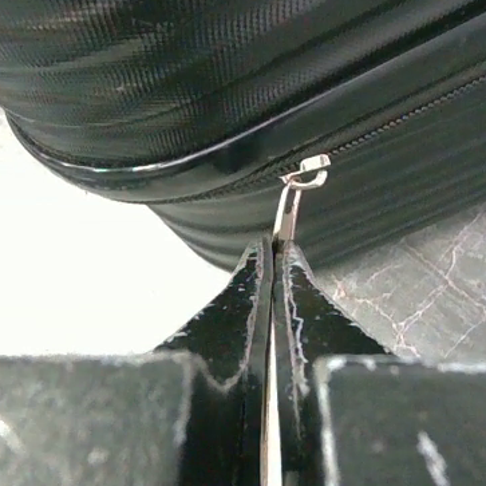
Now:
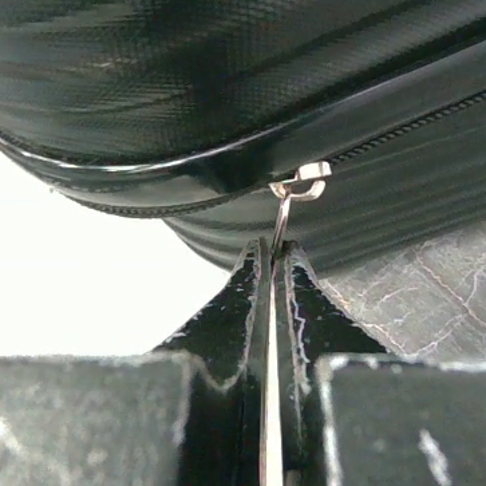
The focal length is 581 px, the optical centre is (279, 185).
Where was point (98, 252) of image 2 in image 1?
[113, 251]
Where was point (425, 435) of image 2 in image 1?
on the gripper
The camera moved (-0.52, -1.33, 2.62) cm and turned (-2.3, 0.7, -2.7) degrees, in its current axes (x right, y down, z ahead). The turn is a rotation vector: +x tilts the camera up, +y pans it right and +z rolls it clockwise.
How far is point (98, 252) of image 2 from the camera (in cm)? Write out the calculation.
Match in image 1: (113, 251)
Lens distortion: small
Without the rotation = (113, 251) rotated by (2.3, -0.7, 2.7) degrees = (104, 220)
Disparity in y = 220 - 252 = -32 px
Pixels from centre = 220 - 185 = 35 px
Depth = (focal length * move down - pixels from centre * move ahead) / disparity = (581 * (-1.33) - 35 * 2.62) / (-32) = (-772.73 - 91.7) / (-32) = -864.43 / (-32) = 27.0 cm
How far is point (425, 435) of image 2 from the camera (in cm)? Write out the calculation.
Match in image 1: it moves with the camera, so can't triangulate
Depth: about 3.1 cm
